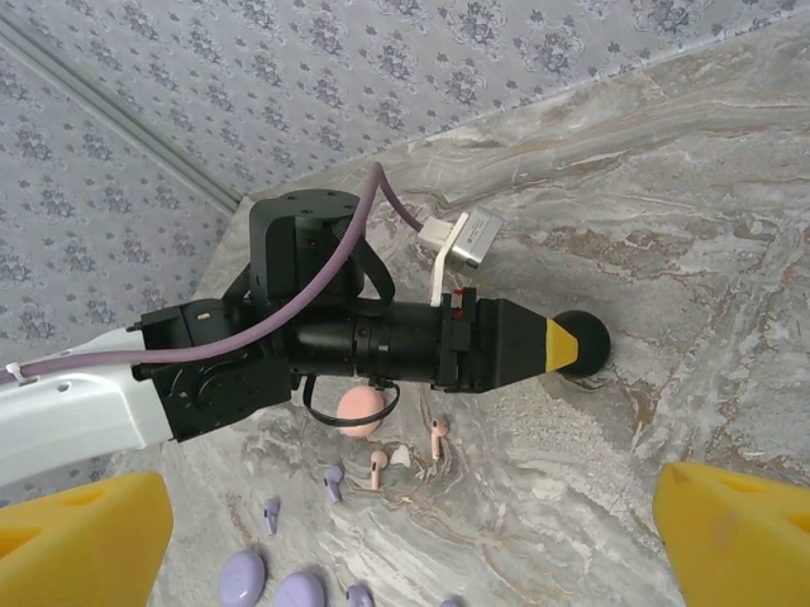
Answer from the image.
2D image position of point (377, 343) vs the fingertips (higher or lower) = higher
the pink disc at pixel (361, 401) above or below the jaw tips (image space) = above
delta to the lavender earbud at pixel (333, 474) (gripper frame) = 0.067 m to the left, 0.260 m down, 0.271 m forward
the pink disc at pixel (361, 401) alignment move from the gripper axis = 0.042 m to the left, 0.205 m down
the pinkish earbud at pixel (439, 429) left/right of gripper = right
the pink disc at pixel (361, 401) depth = 0.458 m
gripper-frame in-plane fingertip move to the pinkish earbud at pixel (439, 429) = 0.027 m to the right, 0.193 m down
